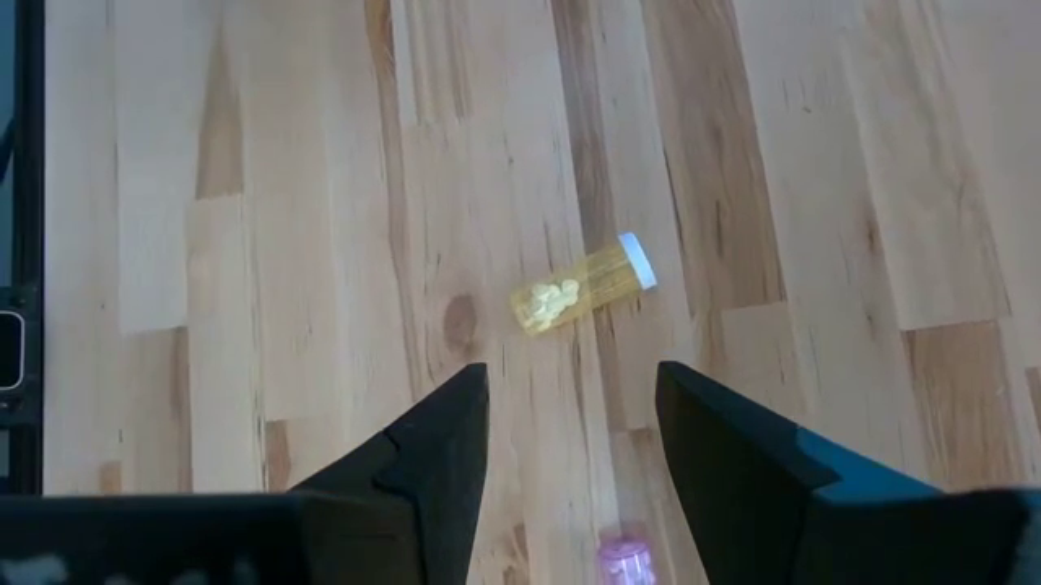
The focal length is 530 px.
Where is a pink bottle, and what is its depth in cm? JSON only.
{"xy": [635, 554], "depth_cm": 23.5}
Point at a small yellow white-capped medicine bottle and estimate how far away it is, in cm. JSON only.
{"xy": [612, 273], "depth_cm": 24.8}
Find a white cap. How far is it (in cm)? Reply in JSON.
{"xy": [630, 244], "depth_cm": 22.8}
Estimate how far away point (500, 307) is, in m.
0.26
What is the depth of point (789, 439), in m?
0.07
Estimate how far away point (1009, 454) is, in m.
0.22
